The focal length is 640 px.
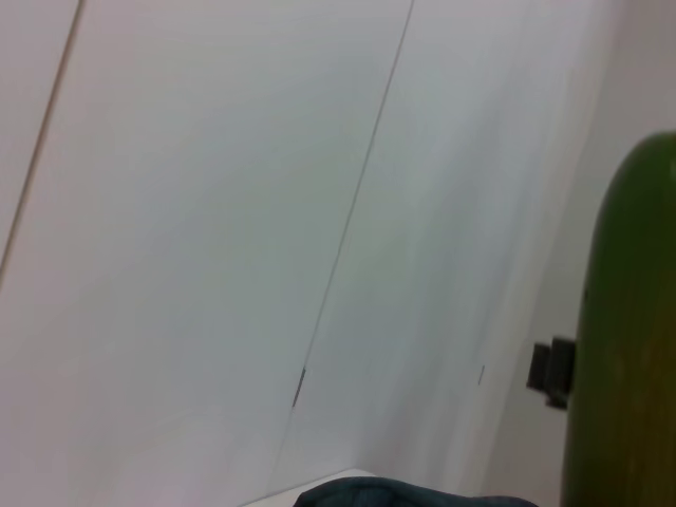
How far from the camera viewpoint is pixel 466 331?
3.729ft

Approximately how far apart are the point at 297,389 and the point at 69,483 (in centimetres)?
27.8

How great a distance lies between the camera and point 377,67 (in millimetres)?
645

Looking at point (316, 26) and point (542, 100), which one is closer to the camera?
point (316, 26)

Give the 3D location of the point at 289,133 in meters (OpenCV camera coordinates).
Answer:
(-0.035, -0.105, 0.549)

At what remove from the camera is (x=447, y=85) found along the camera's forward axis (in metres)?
0.799

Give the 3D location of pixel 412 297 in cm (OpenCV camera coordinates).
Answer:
(11.2, 5.6, 88.3)

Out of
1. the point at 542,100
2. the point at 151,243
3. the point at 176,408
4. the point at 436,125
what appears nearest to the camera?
the point at 151,243

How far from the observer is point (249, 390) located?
60.5cm

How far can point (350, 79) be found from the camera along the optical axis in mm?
608

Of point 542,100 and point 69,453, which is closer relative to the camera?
point 69,453

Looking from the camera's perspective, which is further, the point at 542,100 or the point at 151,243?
the point at 542,100

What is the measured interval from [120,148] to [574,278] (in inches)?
53.33

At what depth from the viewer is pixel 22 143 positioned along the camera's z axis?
1.143 ft

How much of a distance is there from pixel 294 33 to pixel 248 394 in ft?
1.064

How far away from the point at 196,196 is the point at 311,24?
0.593 ft

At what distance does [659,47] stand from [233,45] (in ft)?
4.641

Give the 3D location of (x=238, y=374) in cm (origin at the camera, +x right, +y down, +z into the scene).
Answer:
(-8.4, 10.7, 58.0)

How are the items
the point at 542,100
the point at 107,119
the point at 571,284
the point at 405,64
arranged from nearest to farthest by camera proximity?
the point at 107,119 < the point at 405,64 < the point at 542,100 < the point at 571,284

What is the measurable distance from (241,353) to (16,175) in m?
0.275

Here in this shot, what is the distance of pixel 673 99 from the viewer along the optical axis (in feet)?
4.945

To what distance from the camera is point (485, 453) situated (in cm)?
152.4

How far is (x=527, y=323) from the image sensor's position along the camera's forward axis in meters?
1.564
